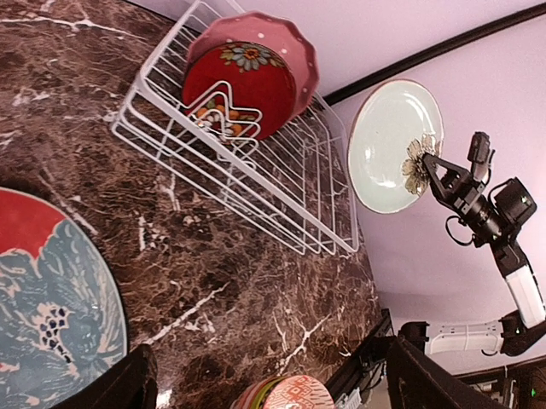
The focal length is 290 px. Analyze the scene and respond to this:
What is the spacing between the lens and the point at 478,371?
2.086 ft

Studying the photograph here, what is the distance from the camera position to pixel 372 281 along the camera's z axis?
79.0 cm

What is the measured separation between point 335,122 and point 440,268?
0.583 m

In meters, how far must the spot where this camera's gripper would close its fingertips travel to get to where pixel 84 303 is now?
0.196

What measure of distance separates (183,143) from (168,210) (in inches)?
3.51

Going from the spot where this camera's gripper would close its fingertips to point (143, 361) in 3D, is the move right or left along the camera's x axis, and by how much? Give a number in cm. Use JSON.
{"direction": "left", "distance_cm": 4.3}

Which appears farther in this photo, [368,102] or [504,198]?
[504,198]

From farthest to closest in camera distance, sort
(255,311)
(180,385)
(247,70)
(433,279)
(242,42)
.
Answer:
(433,279) → (255,311) → (247,70) → (242,42) → (180,385)

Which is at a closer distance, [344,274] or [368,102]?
[368,102]

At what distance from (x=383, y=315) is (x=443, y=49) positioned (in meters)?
0.844

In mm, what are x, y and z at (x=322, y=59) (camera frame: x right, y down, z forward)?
(157, -402, 725)

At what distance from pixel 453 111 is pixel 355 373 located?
2.516 feet

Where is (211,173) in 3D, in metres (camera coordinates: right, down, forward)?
(-0.078, -0.046, 0.415)

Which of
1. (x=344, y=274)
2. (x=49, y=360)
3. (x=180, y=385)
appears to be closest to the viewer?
(x=49, y=360)

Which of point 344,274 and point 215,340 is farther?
point 344,274

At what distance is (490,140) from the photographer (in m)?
0.655

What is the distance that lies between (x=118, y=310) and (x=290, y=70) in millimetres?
348

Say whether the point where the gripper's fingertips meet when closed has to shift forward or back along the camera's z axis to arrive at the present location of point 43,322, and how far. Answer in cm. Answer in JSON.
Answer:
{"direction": "forward", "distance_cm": 8.2}

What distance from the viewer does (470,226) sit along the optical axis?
41.4 centimetres

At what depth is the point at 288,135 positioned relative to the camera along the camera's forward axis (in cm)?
64.7

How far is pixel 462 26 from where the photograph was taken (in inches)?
24.28

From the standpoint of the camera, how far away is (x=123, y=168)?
304 millimetres

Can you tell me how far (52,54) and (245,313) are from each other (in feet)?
1.378

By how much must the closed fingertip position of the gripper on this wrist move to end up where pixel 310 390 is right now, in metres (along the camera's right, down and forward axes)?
(0.050, 0.160, 0.197)

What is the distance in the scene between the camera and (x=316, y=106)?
864 millimetres

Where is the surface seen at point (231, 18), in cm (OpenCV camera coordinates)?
(-4.4, -24.5, 32.8)

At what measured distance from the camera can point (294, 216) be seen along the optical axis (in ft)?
1.834
